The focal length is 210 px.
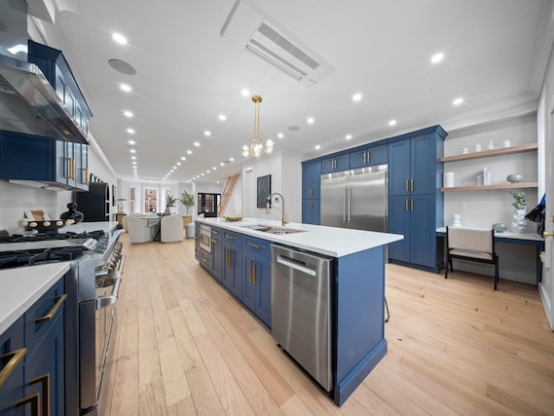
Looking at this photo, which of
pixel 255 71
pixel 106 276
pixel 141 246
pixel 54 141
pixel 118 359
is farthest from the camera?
pixel 141 246

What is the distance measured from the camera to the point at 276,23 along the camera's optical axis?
1.73m

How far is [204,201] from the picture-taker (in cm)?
1429

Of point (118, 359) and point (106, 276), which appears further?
point (118, 359)

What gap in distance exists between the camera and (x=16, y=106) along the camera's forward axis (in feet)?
4.29

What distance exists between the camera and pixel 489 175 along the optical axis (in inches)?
123

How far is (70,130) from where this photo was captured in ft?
5.52

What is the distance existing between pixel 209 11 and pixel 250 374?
2.75 m

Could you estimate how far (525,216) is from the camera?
8.75ft

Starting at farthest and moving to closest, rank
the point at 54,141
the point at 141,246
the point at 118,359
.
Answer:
the point at 141,246 > the point at 54,141 > the point at 118,359

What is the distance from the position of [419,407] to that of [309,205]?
4.79m

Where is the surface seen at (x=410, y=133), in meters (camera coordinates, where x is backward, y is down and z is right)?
(-3.64, -1.35, 2.46)

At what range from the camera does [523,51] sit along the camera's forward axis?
1.94m

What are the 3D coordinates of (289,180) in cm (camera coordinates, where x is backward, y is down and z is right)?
(-594, -79, 41)

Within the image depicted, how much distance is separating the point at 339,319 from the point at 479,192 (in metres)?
3.78

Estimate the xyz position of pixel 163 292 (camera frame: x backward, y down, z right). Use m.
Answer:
(-2.84, 1.14, -1.51)

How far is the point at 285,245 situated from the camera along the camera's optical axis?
1.60 m

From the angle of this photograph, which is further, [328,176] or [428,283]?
[328,176]

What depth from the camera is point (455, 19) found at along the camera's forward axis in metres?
1.64

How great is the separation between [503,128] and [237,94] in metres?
4.19

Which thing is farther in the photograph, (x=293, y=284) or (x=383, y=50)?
(x=383, y=50)

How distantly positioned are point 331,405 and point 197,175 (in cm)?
1104

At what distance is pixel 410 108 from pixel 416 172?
111 centimetres
